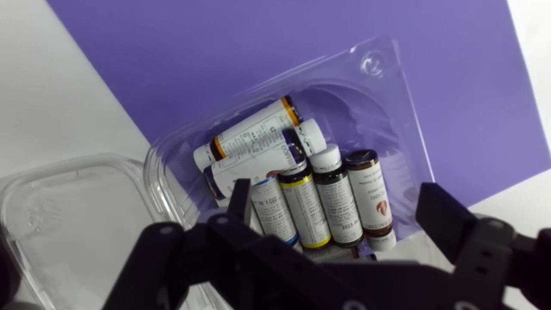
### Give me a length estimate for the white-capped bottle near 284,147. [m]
0.081

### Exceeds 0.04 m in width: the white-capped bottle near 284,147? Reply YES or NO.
NO

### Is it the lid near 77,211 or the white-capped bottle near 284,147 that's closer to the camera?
white-capped bottle

